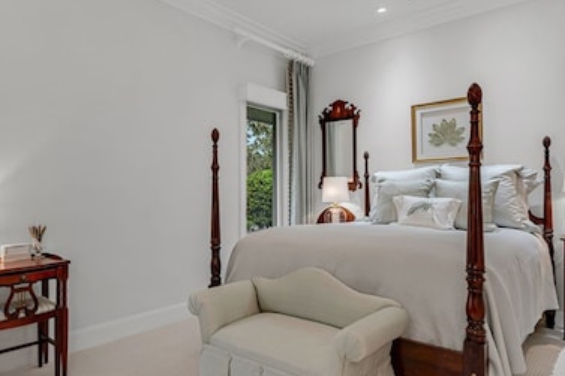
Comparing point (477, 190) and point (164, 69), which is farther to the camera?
point (164, 69)

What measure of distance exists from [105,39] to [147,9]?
53 centimetres

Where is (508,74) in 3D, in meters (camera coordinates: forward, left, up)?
(3.97, -2.04, 1.03)

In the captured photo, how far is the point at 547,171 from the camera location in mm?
3680

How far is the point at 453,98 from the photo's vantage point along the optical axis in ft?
14.0

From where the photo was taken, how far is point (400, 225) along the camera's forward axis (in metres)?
3.27

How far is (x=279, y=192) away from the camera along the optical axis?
515 centimetres

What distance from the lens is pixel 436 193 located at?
3.54m

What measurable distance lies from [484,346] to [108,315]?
2.65m

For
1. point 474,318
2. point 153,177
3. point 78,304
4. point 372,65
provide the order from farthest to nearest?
point 372,65 → point 153,177 → point 78,304 → point 474,318

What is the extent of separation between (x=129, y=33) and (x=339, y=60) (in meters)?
2.56

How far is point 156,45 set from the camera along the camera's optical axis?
12.0 feet

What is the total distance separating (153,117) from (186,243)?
118cm

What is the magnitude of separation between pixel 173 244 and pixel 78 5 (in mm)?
2051

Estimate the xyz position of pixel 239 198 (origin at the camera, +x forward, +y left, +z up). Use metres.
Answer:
(4.47, 0.47, -0.11)

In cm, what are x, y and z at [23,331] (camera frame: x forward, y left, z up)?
(274, 174, -97)

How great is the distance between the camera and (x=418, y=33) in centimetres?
449

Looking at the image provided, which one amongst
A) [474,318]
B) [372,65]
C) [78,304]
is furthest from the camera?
[372,65]

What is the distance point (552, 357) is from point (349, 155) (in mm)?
2720

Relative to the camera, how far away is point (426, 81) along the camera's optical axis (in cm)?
444

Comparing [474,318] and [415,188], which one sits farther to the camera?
[415,188]

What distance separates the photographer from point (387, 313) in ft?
6.23

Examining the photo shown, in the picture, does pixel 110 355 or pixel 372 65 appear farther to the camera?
pixel 372 65
